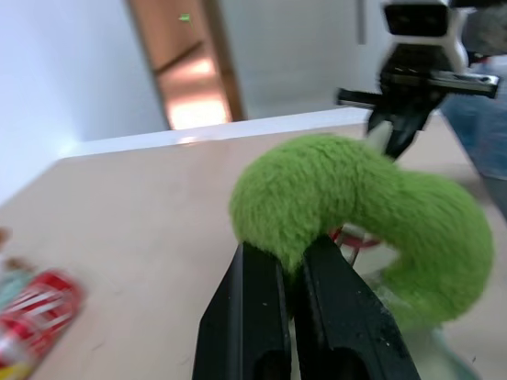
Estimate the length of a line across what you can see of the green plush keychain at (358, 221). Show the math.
Actual size ≈ 6.0 cm
Opposite edges: (249, 165), (484, 285)
Size in the image = √((484 − 249)² + (285 − 165)²) = 264 px
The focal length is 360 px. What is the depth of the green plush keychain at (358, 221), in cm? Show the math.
Depth = focal length × actual size / size in the image = 360 × 6.0 / 264 = 8.2 cm
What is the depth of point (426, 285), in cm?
8.4
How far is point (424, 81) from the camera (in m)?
0.272
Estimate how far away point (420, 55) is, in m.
0.272
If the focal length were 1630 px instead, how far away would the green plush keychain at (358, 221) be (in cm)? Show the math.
Depth = focal length × actual size / size in the image = 1630 × 6.0 / 264 = 37.0 cm
